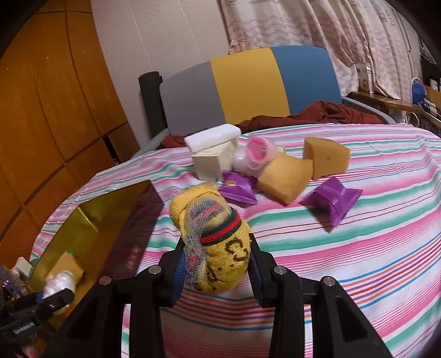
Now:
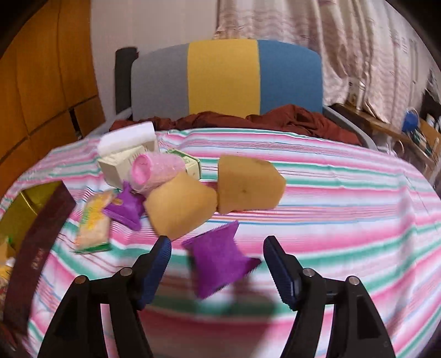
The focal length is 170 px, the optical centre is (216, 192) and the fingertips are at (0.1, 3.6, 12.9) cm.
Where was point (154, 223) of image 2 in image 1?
[278, 190]
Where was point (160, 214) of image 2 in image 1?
[282, 181]
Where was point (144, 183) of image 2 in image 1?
[261, 160]
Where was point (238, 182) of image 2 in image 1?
[324, 152]
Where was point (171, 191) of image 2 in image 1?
[281, 165]
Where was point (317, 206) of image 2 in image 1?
[370, 168]
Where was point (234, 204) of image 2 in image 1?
[322, 170]
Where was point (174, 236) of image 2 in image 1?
[292, 198]
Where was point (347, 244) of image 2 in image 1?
[398, 186]
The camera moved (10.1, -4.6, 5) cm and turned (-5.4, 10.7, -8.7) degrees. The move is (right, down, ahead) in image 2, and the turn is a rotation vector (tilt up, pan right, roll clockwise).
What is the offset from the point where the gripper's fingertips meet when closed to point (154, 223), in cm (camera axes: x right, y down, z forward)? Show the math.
Same point in image 1: (278, 190)
Lens distortion: too large to triangulate
Depth by eye ≈ 16.2 cm
Right of the camera ≈ -6.2 cm
Down from the camera ≈ 3.2 cm
From the fingertips = (right, down, depth) − fingertips = (-6.2, 3.2, 16.2) − (0.1, 3.6, 12.9) = (-6.3, -0.4, 3.3) cm
Between the fingers? no
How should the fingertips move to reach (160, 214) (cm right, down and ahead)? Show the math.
Same point in image 1: (282, 181)
Lens distortion: too large to triangulate
Depth by eye ≈ 16.5 cm
Right of the camera ≈ -5.7 cm
Down from the camera ≈ 2.3 cm
From the fingertips = (right, down, depth) − fingertips = (-5.7, 2.3, 16.5) − (0.1, 3.6, 12.9) = (-5.8, -1.3, 3.6) cm
Between the fingers? no
